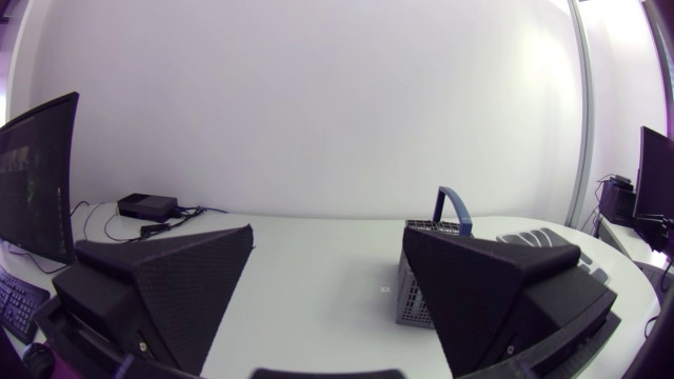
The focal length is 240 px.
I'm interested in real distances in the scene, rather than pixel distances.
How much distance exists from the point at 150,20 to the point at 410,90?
1054mm

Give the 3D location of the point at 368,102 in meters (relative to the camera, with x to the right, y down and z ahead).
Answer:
(0.131, -0.219, 0.730)

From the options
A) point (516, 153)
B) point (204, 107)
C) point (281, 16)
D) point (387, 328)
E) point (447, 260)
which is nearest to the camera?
point (447, 260)

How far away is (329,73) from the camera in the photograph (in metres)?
0.706

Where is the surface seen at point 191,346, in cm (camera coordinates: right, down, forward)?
(-4.4, 5.7, 5.2)

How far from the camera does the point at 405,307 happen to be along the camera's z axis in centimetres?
33.3

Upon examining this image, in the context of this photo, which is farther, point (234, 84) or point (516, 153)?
point (516, 153)

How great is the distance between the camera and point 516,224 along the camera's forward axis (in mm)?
713

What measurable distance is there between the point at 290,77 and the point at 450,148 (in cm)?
60.2

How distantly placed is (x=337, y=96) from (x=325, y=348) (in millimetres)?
668

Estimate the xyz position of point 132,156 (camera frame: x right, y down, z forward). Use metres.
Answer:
(-0.805, -0.063, 0.743)

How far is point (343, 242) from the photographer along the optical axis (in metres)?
0.648

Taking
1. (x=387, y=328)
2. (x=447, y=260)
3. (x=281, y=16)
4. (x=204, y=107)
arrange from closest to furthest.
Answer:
(x=447, y=260) < (x=387, y=328) < (x=281, y=16) < (x=204, y=107)

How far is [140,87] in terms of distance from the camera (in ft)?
2.245

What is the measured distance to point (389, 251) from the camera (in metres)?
0.604

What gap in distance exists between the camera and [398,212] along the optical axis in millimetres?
821

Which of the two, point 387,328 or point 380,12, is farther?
point 380,12

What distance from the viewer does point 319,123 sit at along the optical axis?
2.439 feet

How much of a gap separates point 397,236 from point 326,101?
18.57 inches

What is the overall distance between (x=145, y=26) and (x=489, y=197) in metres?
1.586

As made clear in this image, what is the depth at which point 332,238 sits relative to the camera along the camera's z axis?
673 mm

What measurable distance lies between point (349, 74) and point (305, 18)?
0.785 feet

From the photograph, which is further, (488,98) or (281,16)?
(488,98)
